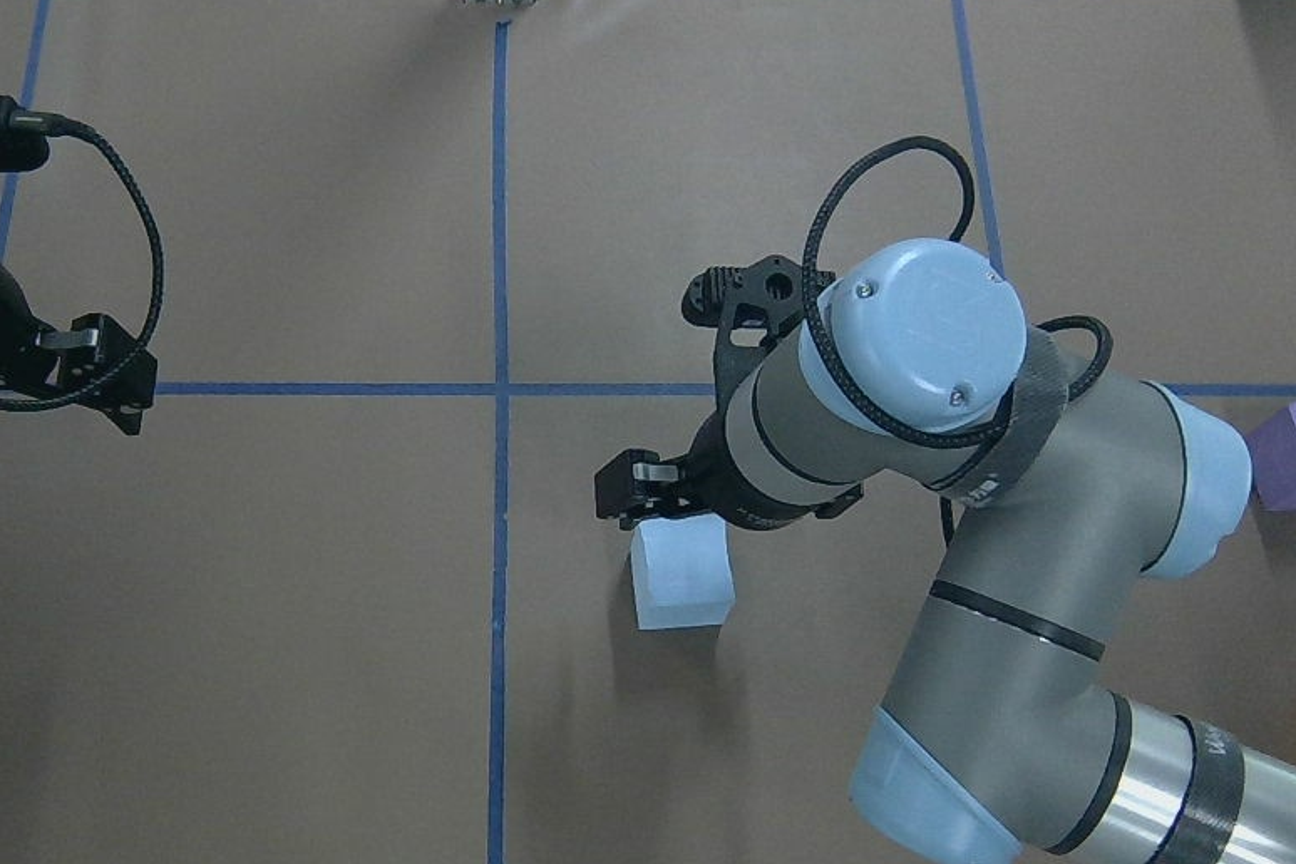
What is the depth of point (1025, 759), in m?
0.48
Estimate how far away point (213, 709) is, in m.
0.81
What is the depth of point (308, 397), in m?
0.89
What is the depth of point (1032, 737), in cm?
48.0
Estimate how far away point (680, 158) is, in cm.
97.9
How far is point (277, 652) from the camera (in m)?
0.82
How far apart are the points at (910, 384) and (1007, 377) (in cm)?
3.9
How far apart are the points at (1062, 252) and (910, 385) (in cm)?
60.3
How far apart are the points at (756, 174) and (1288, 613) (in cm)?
52.1
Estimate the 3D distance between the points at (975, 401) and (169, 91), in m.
0.79
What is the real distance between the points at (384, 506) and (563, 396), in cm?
16.2
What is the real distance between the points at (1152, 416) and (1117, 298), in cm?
52.2
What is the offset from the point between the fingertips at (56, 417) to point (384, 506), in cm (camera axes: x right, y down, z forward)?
16.6, 4.7, 19.0
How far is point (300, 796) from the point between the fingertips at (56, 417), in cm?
29.5
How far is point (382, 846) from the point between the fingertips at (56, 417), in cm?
34.3
